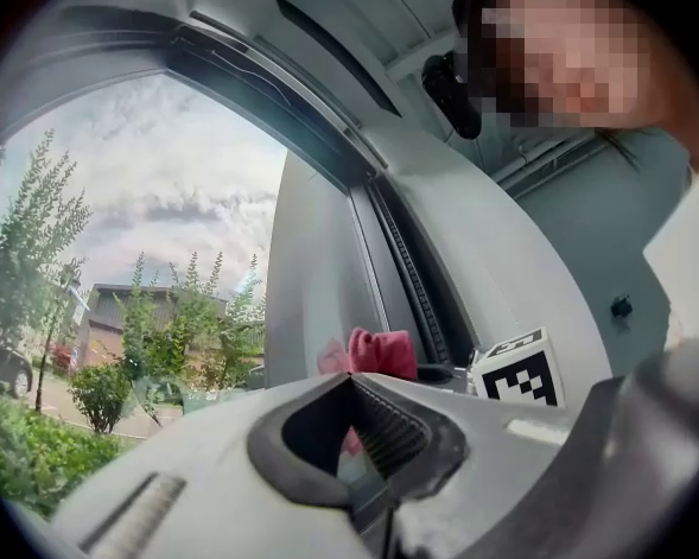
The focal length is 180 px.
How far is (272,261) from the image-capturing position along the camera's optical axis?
111.1 cm

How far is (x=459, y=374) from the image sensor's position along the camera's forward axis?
181mm

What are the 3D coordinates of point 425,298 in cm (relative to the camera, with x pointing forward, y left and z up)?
(31.9, -14.2, -3.5)

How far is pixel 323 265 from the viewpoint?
2.117 feet

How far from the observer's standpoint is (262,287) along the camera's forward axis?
213.6 centimetres

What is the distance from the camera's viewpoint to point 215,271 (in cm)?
183.5

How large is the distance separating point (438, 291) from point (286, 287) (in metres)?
0.706

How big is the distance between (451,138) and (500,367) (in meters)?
1.914

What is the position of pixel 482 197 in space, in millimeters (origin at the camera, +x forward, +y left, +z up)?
(344, -311, 193)

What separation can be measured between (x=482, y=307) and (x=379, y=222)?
30.4cm

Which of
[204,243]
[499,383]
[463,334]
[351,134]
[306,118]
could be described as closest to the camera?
[499,383]

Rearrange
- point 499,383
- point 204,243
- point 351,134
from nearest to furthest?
point 499,383
point 351,134
point 204,243

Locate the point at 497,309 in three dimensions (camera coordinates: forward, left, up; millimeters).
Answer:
(273, -273, -54)

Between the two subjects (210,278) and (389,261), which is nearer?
(389,261)

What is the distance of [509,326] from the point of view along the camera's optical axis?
0.251 metres

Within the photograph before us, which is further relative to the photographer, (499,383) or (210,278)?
(210,278)

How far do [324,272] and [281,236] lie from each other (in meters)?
0.669

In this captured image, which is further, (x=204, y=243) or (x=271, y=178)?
(x=271, y=178)

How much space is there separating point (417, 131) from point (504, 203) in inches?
18.89

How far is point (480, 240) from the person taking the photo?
1.078ft

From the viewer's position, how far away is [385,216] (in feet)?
1.446

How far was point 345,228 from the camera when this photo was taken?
59.6 cm

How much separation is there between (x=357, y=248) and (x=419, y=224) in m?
0.179
